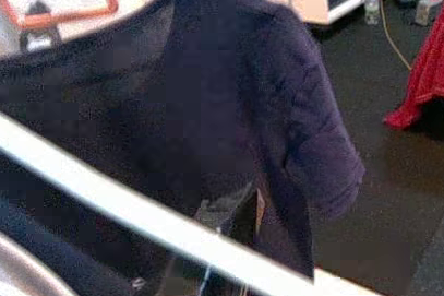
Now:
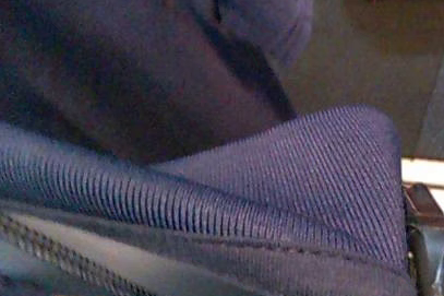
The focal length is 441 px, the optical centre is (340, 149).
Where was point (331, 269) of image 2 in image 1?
moved
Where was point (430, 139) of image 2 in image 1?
[419, 287]
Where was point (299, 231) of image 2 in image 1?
moved
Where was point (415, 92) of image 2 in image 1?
[414, 234]
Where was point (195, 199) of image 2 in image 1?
moved
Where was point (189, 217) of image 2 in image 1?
moved
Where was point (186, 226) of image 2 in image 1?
moved
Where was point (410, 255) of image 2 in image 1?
on the gripper
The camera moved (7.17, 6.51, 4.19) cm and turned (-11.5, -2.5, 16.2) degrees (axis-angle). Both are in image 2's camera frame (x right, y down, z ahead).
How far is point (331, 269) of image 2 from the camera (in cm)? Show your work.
In image 1: it moved, so can't triangulate
Depth ≈ 6.4 cm
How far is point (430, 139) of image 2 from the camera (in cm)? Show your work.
In image 1: (419, 287)
Lens distortion: small
With the camera's turn undone = (419, 287) rotated by (11.5, 2.5, -16.2) degrees = (458, 167)
Parallax in x = 458 − 430 = 28 px
Pixels from centre = 458 − 340 = 118 px
Depth = (focal length × move right − pixels from centre × move ahead) ÷ parallax = (441 × 7.17 − 118 × 4.19) ÷ 28 = (3161.97 − 494.42) ÷ 28 = 2667.55 ÷ 28 = 95.3 cm
